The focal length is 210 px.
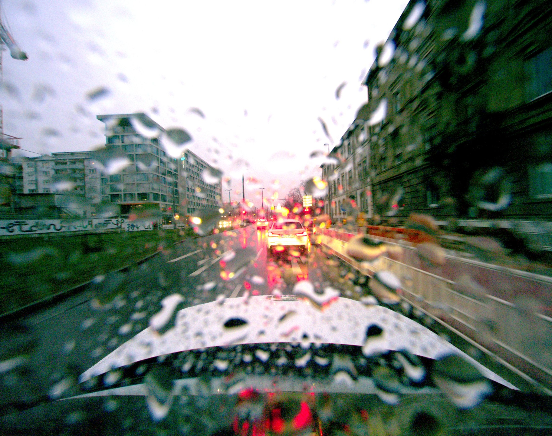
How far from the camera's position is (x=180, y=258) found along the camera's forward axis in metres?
8.22

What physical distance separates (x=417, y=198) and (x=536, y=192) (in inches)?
245

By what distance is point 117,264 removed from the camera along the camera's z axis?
6.77 meters

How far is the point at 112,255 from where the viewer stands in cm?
876

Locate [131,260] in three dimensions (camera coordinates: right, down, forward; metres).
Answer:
(-5.38, 1.55, 7.49)

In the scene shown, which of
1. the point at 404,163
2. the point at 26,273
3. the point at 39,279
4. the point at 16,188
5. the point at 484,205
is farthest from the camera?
the point at 16,188

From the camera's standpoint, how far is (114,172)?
65.6 m

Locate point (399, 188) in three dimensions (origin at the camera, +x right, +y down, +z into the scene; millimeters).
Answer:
(9716, -2292, 16817)

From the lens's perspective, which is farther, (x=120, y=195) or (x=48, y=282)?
(x=120, y=195)

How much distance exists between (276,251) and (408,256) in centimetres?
522

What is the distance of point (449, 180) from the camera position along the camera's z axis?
11390mm

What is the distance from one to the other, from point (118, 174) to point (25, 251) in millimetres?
63686

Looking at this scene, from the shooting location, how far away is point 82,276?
5.29 m

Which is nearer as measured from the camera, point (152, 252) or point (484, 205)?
point (152, 252)

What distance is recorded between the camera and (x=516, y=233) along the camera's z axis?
3977mm

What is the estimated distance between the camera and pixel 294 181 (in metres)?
42.4

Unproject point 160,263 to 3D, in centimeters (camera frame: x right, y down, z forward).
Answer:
(-428, 165, 737)

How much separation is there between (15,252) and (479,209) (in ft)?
91.8

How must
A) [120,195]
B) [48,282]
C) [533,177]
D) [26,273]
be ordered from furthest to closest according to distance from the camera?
[120,195] → [533,177] → [26,273] → [48,282]

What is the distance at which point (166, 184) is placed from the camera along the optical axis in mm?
74230

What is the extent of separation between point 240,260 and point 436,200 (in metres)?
13.1

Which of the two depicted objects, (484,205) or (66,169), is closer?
(484,205)

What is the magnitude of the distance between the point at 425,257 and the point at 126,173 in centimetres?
8165
